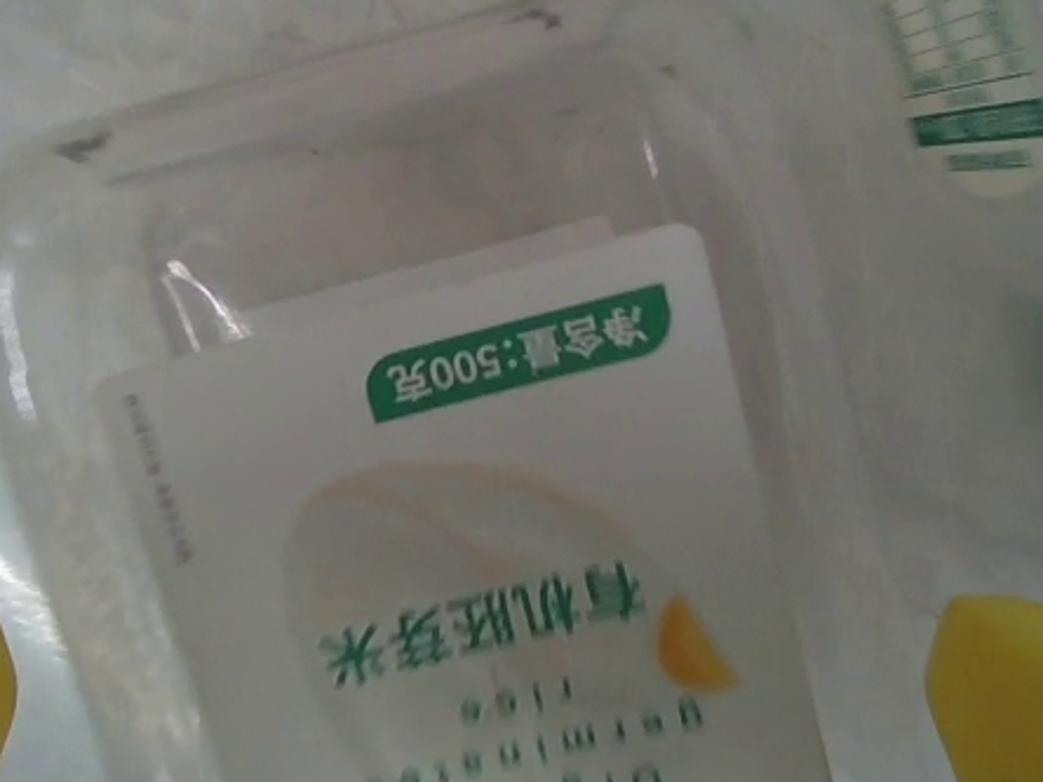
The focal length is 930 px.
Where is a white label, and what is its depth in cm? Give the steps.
Pixel: (463, 513)
Edge pixels: (192, 672), (764, 538)
Size in pixels = √((764 − 192)² + (672 − 538)²) = 587 px
Actual size ≈ 5.9 cm
Distance = focal length × actual size / size in pixels = 930 × 5.9 / 587 = 9.3 cm
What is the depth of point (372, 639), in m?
0.093
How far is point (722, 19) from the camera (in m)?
0.137
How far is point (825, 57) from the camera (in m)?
0.138
